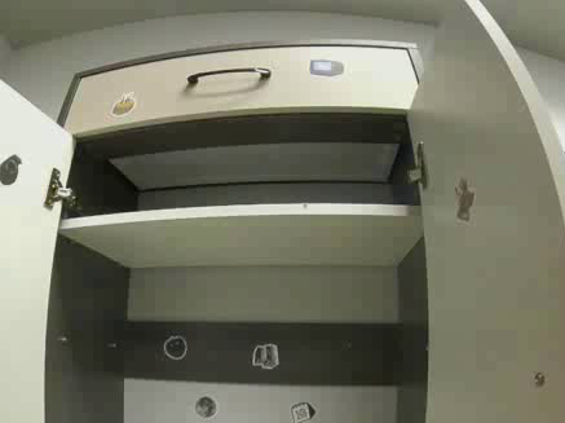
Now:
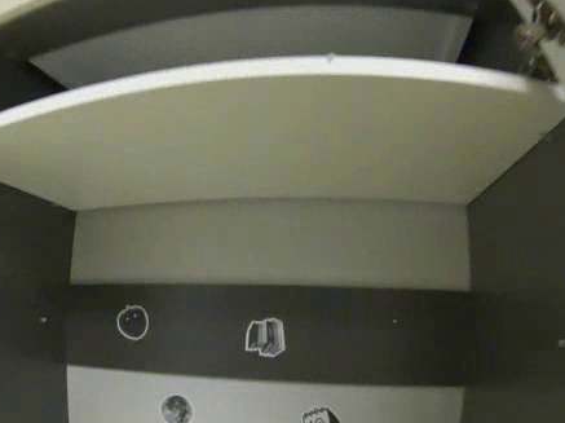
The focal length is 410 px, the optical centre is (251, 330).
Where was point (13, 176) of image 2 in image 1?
[99, 246]
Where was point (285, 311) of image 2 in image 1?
[278, 339]
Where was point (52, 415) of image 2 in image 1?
[115, 413]
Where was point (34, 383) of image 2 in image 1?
[106, 390]
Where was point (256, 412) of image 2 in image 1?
[259, 406]
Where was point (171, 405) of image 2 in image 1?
[202, 403]
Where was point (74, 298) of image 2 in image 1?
[128, 330]
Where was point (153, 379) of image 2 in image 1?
[188, 386]
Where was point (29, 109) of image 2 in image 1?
[127, 216]
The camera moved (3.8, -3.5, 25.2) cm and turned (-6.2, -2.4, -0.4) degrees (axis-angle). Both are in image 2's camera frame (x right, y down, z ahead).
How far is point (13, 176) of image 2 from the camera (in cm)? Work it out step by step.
Same point in image 1: (99, 246)
Lens distortion: too large to triangulate
Depth by eye ~ 34.8 cm
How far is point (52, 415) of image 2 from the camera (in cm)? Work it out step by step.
Same point in image 1: (115, 413)
Lens distortion: too large to triangulate
Depth by eye ~ 48.0 cm
